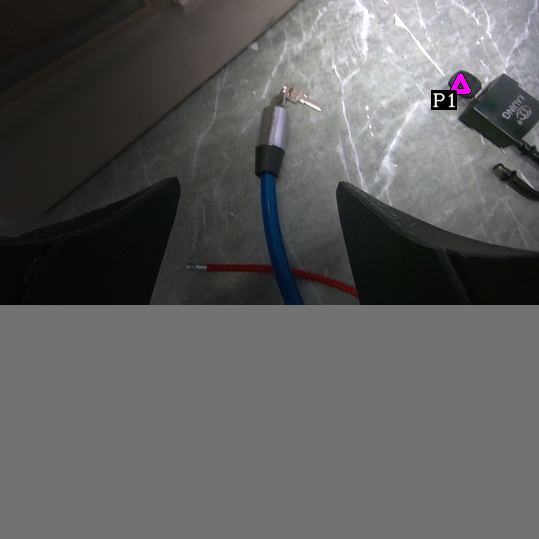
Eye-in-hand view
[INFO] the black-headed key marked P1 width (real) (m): 0.03
